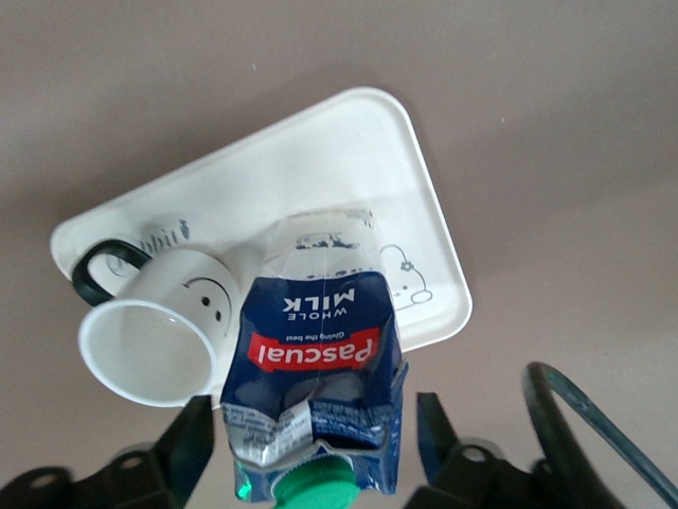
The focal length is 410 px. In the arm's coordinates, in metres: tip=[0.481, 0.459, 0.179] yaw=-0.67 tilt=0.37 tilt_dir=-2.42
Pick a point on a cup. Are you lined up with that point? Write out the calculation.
Cup: pixel (152, 339)
Spot straight below the gripper: (314, 405)
Offset right in the image ≈ -0.137 m
Offset up in the image ≈ -0.065 m (as if seen from straight overhead; perspective puts the point's pixel above the landing spot)
Image right, in the arm's axes = (cos(yaw), sin(yaw)) = (cos(-0.67), sin(-0.67)) = (0.784, -0.621)
Image up, in the arm's axes = (-sin(yaw), cos(yaw)) = (0.621, 0.784)
Move = offset right × image right + offset up × image up = -0.137 × (0.784, -0.621) + (-0.065) × (0.621, 0.784) = (-0.148, 0.034) m
New position = tip + move = (0.481, 0.459) + (-0.148, 0.034) = (0.333, 0.493) m
Length of the move = √((-0.148)² + 0.034²) = 0.152 m
Lined up (within 0.02 m)? 0.152 ≥ 0.02, so no
